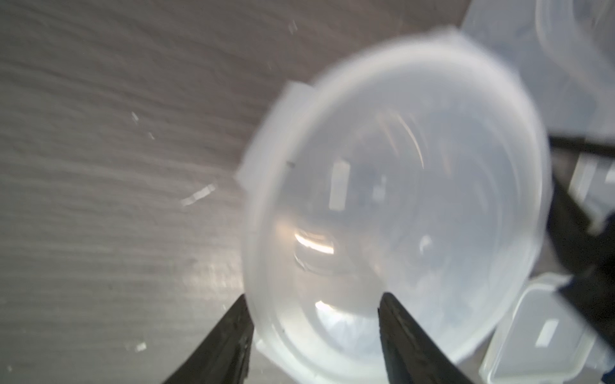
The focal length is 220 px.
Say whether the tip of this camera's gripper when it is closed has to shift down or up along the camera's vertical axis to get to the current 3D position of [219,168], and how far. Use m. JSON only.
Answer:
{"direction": "up", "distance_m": 0.061}

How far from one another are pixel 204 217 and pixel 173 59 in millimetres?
94

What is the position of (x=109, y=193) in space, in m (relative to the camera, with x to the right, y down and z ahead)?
(-0.125, 0.004, 0.133)

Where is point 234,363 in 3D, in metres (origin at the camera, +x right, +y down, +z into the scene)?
(-0.028, 0.059, 0.077)

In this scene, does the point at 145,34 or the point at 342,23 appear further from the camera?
the point at 342,23

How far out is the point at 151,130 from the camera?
0.13 metres

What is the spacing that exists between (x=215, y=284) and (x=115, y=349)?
78mm

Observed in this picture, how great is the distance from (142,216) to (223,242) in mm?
53

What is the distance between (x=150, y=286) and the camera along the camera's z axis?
150 mm

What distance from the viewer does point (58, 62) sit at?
0.12 meters

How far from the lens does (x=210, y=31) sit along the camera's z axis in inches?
5.11

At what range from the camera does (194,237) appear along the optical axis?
15.2cm

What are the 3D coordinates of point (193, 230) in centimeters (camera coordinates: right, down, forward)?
(-8.2, 2.9, 15.0)

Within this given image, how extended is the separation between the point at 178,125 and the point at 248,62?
58 millimetres

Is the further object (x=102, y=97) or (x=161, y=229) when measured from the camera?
(x=161, y=229)

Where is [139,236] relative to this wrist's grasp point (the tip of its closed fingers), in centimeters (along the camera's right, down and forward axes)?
(-11.4, -1.9, 4.7)

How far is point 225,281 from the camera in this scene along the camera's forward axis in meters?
0.16

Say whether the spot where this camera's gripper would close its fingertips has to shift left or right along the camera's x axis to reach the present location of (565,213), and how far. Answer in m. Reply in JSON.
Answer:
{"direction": "right", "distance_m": 0.134}

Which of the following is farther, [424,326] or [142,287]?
[142,287]

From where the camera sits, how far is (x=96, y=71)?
12.0 cm

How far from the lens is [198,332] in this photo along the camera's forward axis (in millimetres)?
166

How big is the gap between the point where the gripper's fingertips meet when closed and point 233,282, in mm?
94

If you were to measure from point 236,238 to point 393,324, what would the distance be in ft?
0.39

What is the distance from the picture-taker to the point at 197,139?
14.0 centimetres

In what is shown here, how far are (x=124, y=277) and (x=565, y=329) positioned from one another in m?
0.53
